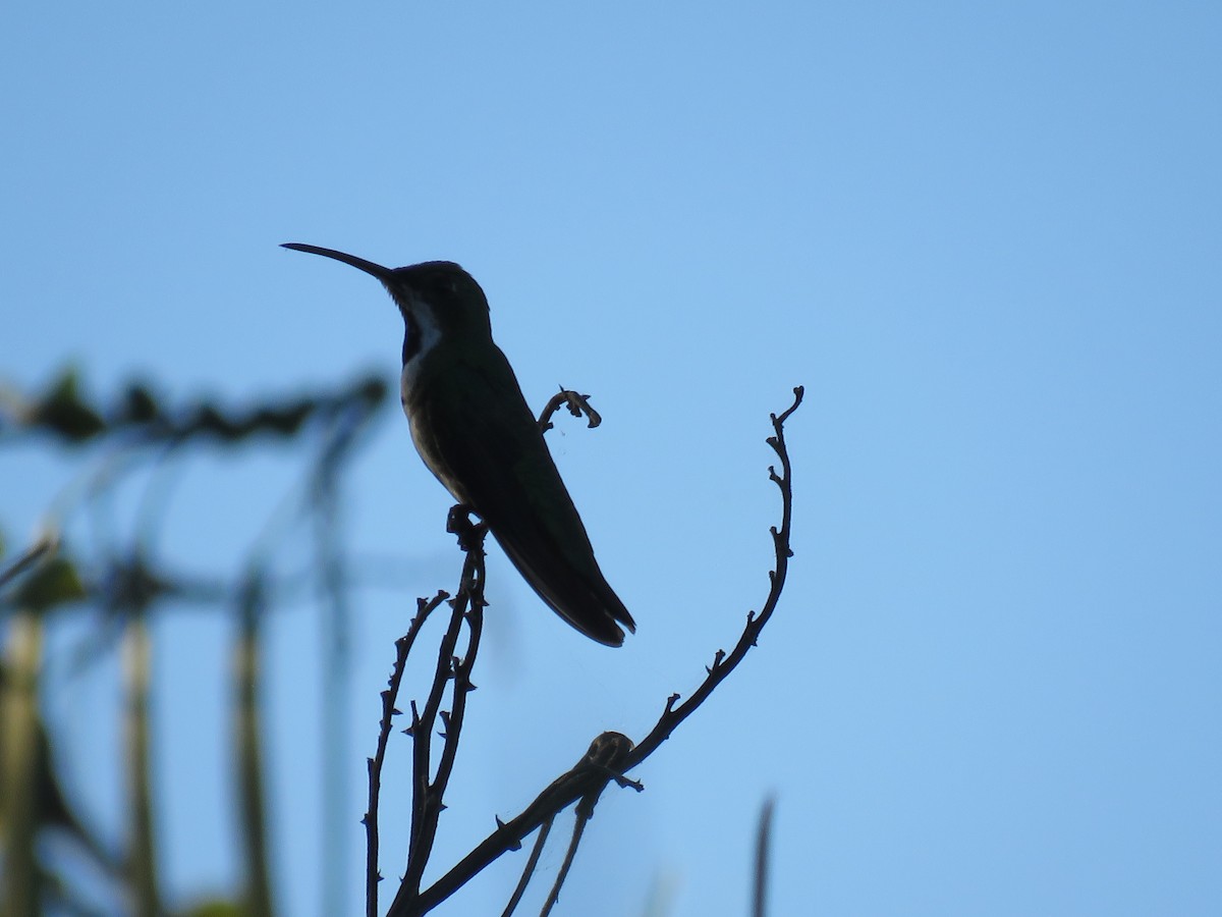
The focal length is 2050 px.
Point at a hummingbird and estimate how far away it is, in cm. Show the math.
Location: (489, 440)
Edges: (331, 250), (610, 646)
Span in the image = √((610 − 331)² + (646 − 250)²) = 484 px
Real span ≈ 10.2 cm
Depth = focal length × real span / span in the image = 2050 × 10.2 / 484 = 43.2 cm
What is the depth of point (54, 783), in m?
0.204
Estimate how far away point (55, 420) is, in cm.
20.9
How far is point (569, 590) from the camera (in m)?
0.400
